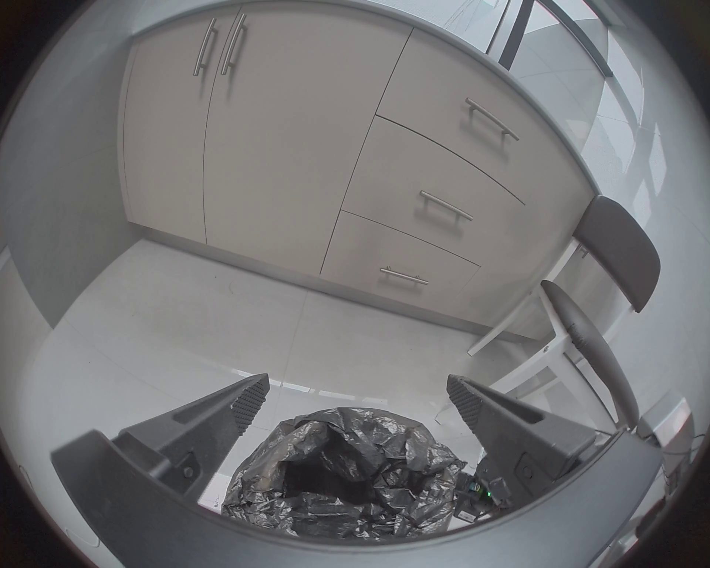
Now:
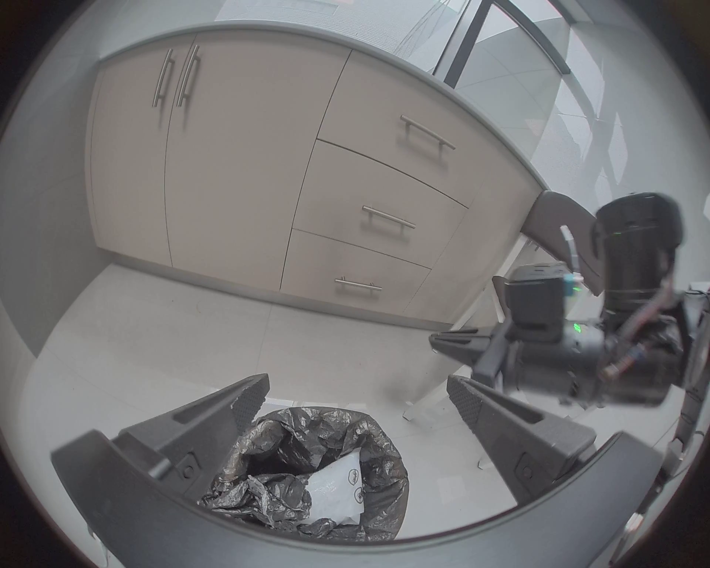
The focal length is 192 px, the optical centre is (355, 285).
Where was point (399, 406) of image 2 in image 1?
[432, 409]
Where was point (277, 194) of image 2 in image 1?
[328, 171]
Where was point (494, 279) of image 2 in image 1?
[543, 283]
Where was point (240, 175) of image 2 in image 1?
[288, 148]
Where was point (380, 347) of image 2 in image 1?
[417, 344]
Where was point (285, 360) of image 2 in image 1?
[320, 349]
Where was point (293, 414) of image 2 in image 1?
[343, 415]
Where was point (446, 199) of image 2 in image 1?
[504, 193]
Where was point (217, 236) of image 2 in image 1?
[259, 213]
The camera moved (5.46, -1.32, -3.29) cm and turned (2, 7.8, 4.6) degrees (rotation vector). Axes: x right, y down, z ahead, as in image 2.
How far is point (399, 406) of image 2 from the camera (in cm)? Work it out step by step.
In image 1: (432, 409)
Lens distortion: too large to triangulate
Depth ≈ 54.0 cm
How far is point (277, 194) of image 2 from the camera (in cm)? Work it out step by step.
In image 1: (328, 171)
Lens distortion: too large to triangulate
Depth ≈ 41.3 cm
